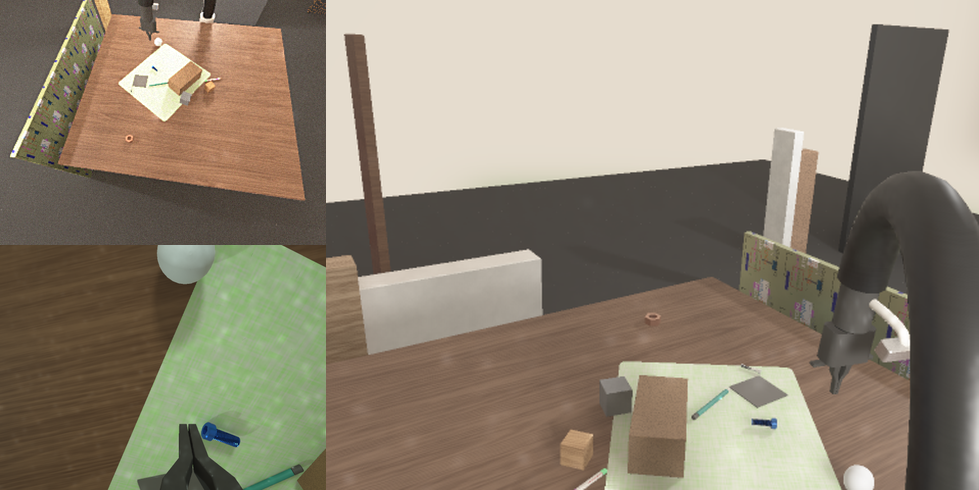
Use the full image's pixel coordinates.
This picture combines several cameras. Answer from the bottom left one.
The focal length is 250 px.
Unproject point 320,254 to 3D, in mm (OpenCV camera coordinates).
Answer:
(134, -95, 210)

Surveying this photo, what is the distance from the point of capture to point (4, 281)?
0.671 ft

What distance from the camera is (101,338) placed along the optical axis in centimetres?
22.9

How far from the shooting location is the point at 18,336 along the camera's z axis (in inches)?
8.81

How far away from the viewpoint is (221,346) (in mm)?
238

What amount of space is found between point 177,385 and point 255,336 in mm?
89

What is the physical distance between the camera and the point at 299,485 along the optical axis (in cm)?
32.2

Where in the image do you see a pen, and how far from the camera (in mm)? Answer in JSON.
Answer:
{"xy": [276, 478], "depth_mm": 305}

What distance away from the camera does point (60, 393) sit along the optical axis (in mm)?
249

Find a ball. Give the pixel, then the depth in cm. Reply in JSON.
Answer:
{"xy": [185, 262], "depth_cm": 16.7}

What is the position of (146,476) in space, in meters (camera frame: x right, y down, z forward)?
(-0.020, 0.132, 0.301)

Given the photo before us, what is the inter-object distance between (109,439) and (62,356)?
0.105 m

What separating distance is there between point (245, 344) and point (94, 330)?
142 mm

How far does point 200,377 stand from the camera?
0.822ft

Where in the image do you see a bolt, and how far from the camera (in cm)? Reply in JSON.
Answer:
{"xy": [219, 435], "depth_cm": 26.4}

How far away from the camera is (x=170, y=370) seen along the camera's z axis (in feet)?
0.804

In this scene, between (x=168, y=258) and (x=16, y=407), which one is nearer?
(x=168, y=258)

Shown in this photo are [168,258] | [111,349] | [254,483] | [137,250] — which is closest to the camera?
[168,258]

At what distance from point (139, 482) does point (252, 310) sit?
23.3 centimetres

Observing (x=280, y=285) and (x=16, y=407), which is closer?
(x=280, y=285)
